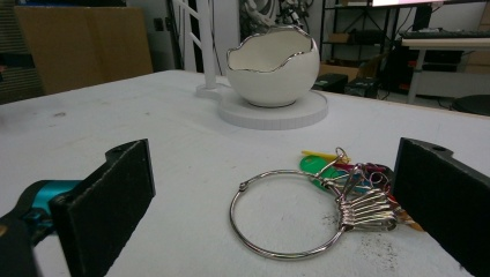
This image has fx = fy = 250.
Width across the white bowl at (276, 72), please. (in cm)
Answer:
12.0 cm
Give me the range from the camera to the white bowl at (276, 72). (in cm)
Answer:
30.9 cm
